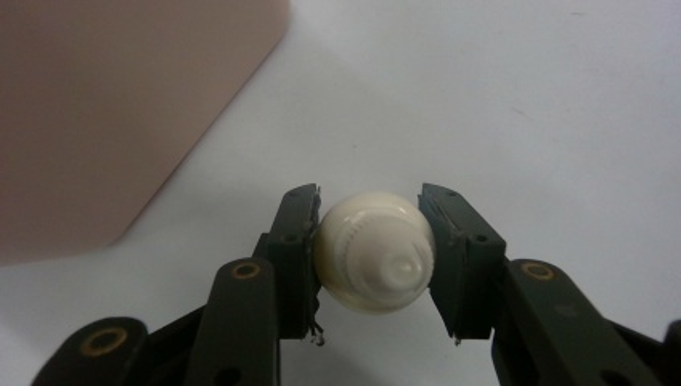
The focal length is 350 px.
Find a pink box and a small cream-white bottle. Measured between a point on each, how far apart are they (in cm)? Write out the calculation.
Pink box: pixel (113, 103), depth ≈ 9.4 cm
Small cream-white bottle: pixel (375, 250), depth ≈ 7.8 cm
Difference across the image ≈ 7.9 cm
Depth difference = 9.4 - 7.8 = 1.6 cm
Straight-line distance = √(difference across the image² + depth difference²) = √(7.9² + 1.6²) = 8.1 cm
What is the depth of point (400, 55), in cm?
15.8
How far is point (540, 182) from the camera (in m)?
0.153
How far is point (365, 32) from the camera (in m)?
0.159
